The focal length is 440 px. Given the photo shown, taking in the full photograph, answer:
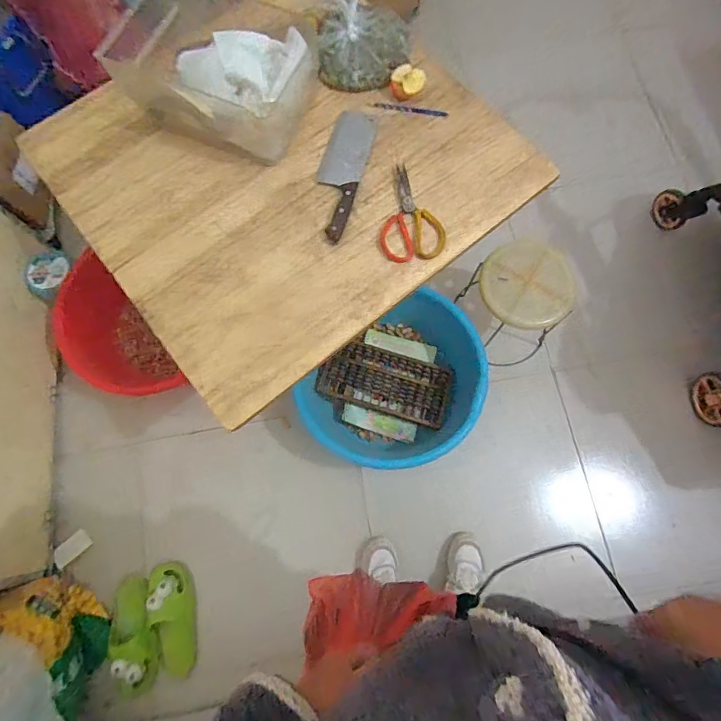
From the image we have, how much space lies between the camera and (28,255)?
1239 mm

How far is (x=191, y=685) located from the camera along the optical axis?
1052mm

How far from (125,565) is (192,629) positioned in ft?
0.761

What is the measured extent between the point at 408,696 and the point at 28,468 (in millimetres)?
1215

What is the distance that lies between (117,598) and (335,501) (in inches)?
22.84

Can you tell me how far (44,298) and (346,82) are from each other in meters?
0.961

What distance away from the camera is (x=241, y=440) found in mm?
1211

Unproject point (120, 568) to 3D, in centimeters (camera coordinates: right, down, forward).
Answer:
(-60.6, 52.5, 111.3)

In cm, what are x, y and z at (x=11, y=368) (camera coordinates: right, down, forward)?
(-87.9, 2.1, 111.3)

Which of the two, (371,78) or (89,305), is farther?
(89,305)

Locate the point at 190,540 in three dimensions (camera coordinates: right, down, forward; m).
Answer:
(-0.448, 0.475, 1.162)

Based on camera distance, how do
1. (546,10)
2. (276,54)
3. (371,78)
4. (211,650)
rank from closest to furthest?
(276,54) → (371,78) → (211,650) → (546,10)

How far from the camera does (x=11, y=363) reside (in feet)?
3.661

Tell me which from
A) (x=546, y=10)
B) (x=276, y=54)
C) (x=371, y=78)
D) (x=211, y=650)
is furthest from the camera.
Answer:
(x=546, y=10)

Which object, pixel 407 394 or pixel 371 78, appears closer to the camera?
pixel 371 78

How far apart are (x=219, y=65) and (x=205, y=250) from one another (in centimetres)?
31.5

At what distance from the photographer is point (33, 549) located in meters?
1.073

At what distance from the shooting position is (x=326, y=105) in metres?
0.896

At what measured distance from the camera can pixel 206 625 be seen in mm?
1111

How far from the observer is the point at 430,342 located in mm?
1216

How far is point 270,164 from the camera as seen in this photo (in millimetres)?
856

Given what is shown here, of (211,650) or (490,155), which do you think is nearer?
(490,155)

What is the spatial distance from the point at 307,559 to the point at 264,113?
1027 millimetres
